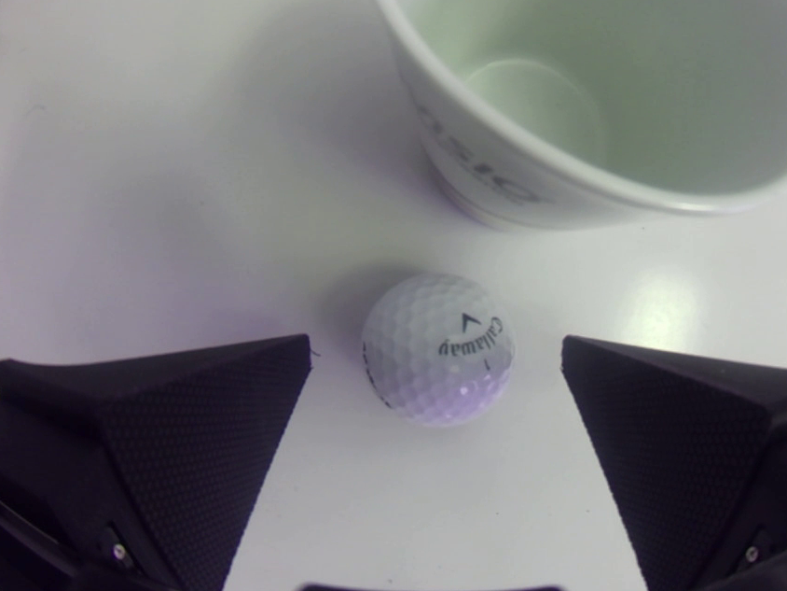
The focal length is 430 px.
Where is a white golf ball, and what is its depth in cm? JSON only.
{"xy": [433, 338], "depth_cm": 9.7}
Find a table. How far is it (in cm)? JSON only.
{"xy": [93, 154], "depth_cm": 14.2}
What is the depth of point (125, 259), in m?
0.138
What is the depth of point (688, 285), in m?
0.142
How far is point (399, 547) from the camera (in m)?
0.131
